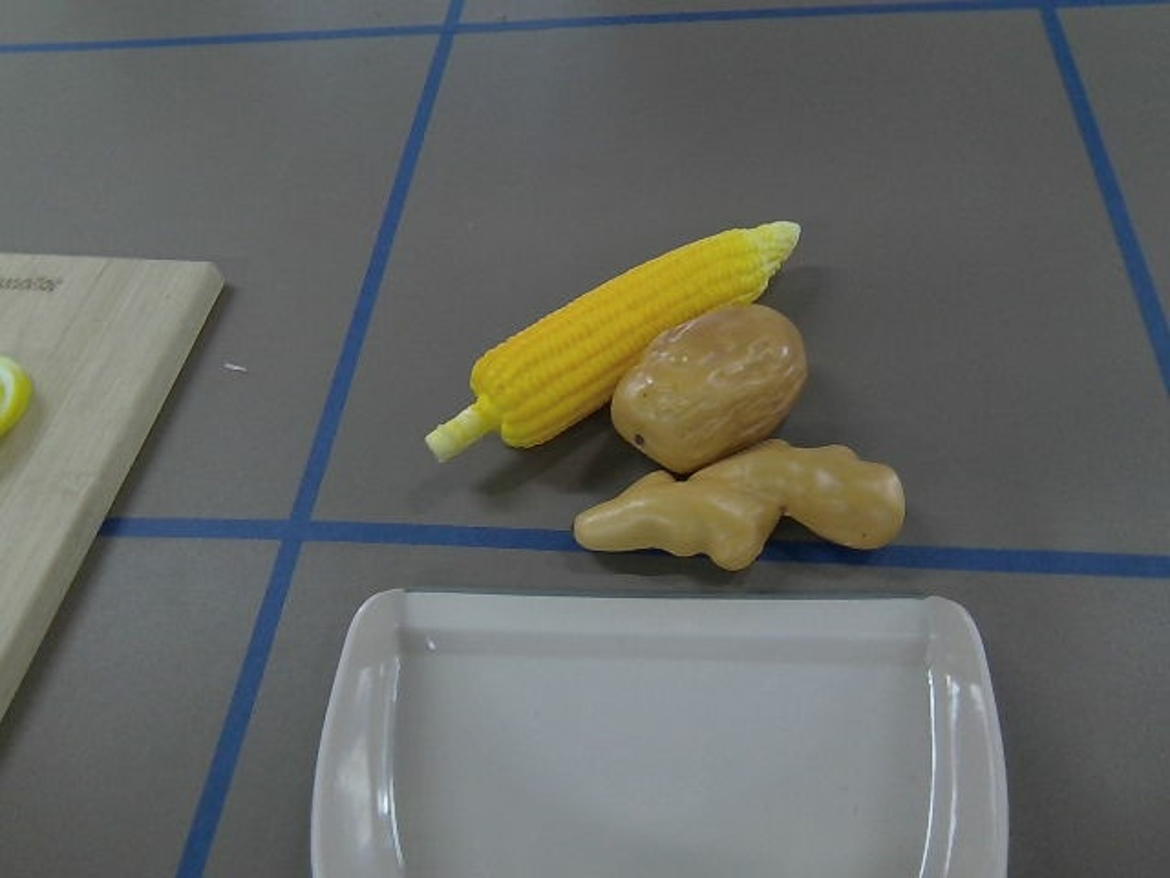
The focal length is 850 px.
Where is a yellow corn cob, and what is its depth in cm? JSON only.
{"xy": [554, 374], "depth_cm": 36.6}
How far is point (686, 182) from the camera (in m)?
0.48
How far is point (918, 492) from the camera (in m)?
0.36
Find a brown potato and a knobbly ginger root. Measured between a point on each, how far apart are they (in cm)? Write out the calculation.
Brown potato: pixel (717, 383), depth: about 34.9 cm
Knobbly ginger root: pixel (721, 513), depth: about 34.1 cm
Gap across the image: about 5.3 cm
Depth gap = 34.9 - 34.1 = 0.8 cm
Distance = sqrt(gap across the image^2 + depth gap^2) = sqrt(5.3^2 + 0.8^2) = 5.4 cm
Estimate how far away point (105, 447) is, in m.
0.41
